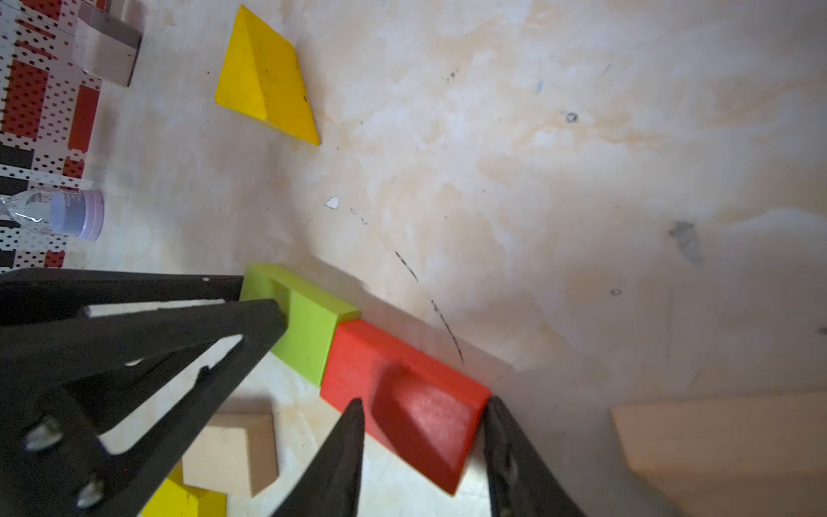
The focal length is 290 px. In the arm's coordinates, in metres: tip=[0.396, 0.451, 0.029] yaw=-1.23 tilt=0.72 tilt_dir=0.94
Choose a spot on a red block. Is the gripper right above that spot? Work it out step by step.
Red block: pixel (403, 380)
Going straight down, the gripper lands at: (416, 420)
Offset right in the picture ≈ -0.003 m
Offset up in the picture ≈ 0.012 m
Picture right, in the arm's axes = (cos(yaw), sin(yaw)) = (cos(-1.23), sin(-1.23)) = (0.334, -0.942)
Picture up, in the arm's axes = (-sin(yaw), cos(yaw)) = (0.942, 0.334)
Move = offset right × picture right + offset up × picture up = -0.003 × (0.334, -0.942) + 0.012 × (0.942, 0.334) = (0.010, 0.007) m
Target = tip + move = (0.396, 0.451) + (0.010, 0.007) = (0.406, 0.458) m
Distance to move = √(0.010² + 0.007²) = 0.012 m
Lined up (within 0.02 m)? 0.012 < 0.02, so yes
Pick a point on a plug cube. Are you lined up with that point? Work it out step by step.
Plug cube: pixel (108, 49)
Going straight down, the gripper lands at: (416, 420)
Offset right in the picture ≈ -0.264 m
Offset up in the picture ≈ 0.213 m
Picture right, in the arm's axes = (cos(yaw), sin(yaw)) = (cos(-1.23), sin(-1.23)) = (0.334, -0.942)
Picture up, in the arm's axes = (-sin(yaw), cos(yaw)) = (0.942, 0.334)
Move = offset right × picture right + offset up × picture up = -0.264 × (0.334, -0.942) + 0.213 × (0.942, 0.334) = (0.112, 0.320) m
Target = tip + move = (0.396, 0.451) + (0.112, 0.320) = (0.508, 0.771) m
Distance to move = √(0.112² + 0.320²) = 0.339 m
Lined up (within 0.02 m)? 0.339 ≥ 0.02, so no
